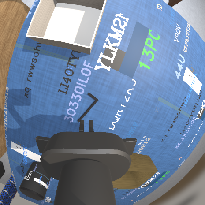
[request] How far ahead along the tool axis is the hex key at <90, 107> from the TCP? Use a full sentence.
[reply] In the pointing direction, the distance still to close between the jaws and the hex key at <90, 107> is 6 cm.
